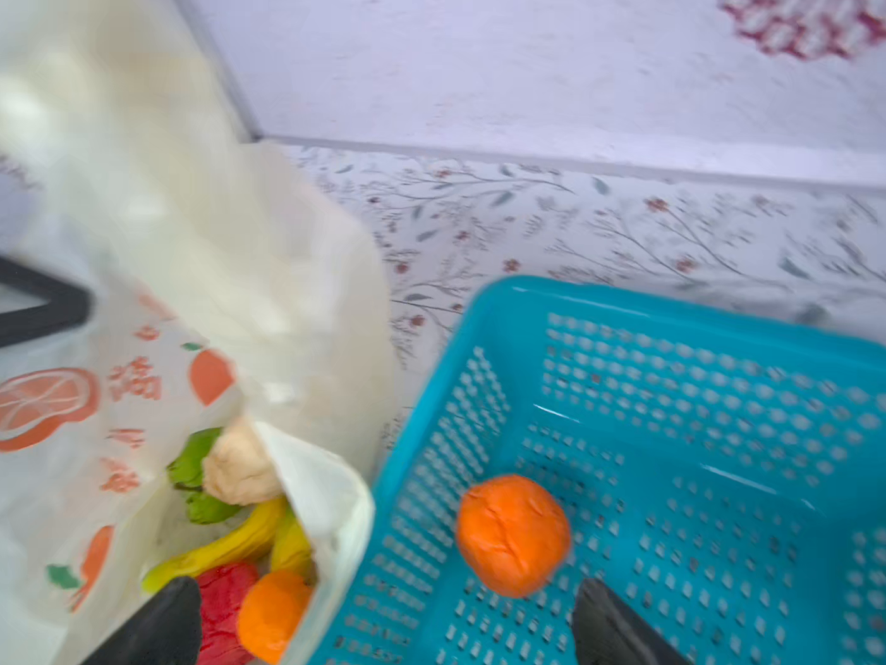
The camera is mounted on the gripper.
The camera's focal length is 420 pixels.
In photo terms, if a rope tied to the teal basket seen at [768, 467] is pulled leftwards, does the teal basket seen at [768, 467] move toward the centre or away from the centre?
toward the centre

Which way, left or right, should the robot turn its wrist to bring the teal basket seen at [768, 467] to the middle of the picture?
right

